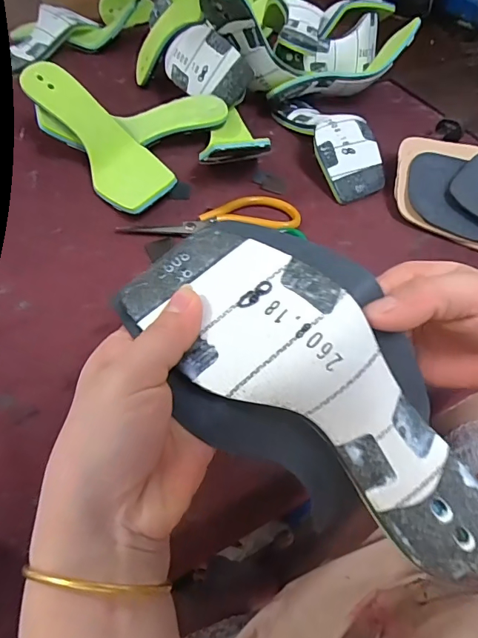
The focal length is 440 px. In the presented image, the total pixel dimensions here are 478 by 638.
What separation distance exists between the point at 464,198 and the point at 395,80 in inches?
11.97

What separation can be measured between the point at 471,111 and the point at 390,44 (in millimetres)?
162

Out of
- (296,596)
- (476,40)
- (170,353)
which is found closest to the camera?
(170,353)

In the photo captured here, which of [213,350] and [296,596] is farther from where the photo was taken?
[296,596]

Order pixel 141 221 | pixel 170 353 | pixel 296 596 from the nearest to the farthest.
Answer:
pixel 170 353, pixel 296 596, pixel 141 221

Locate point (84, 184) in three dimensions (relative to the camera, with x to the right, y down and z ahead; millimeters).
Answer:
(-179, -155, 505)

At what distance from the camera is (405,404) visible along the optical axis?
0.221 metres

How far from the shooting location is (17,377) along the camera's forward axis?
362 mm

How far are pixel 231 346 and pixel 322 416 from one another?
0.054 m

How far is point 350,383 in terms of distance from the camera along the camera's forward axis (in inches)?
8.08

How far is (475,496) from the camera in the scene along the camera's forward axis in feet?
0.717

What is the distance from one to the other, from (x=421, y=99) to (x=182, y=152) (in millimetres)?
389

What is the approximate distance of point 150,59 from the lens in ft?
2.020

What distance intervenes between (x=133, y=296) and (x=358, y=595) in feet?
1.045

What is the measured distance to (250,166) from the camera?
21.36 inches

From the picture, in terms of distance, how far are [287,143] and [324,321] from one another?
0.449 metres

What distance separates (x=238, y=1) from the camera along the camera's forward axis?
0.493 meters

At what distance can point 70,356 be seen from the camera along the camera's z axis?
37.8cm

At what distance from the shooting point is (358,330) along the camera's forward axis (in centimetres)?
20.8

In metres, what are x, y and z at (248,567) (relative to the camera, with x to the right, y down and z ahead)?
(0.014, 0.357, 0.628)

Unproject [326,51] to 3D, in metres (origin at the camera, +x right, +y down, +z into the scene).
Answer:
(0.124, -0.379, 0.620)

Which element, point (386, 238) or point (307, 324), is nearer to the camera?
point (307, 324)
